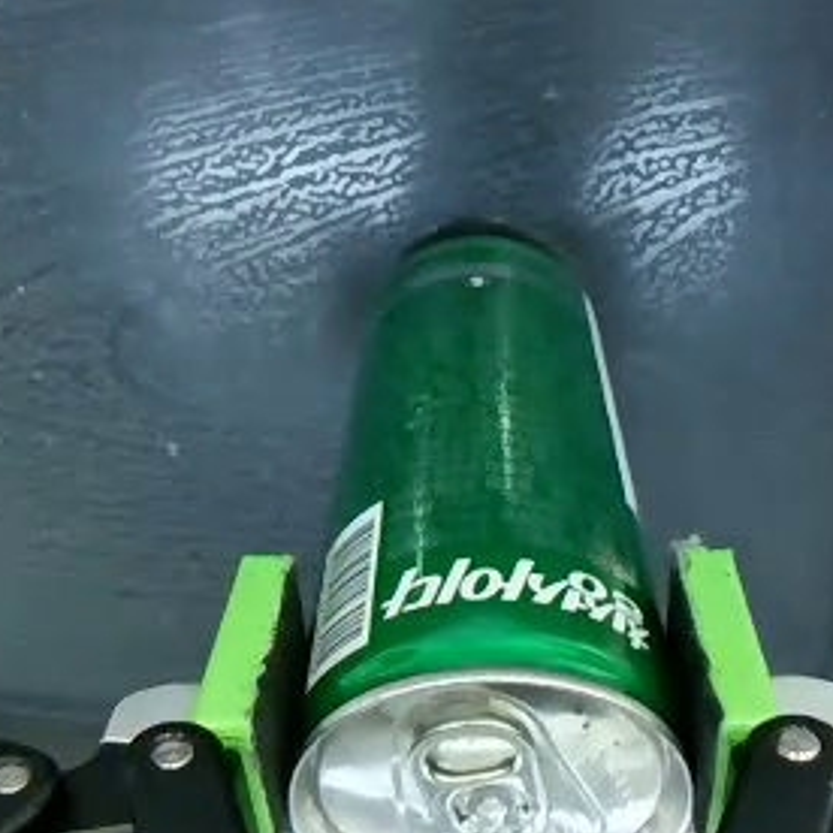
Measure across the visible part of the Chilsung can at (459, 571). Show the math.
Actual size: about 4.2 cm
Opposite edges: (329, 553), (651, 598)
Apparent size = sqrt((651 - 329)^2 + (598 - 553)^2) = 325 px
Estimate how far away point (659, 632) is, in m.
0.129
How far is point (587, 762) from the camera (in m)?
0.112
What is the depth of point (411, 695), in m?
0.108
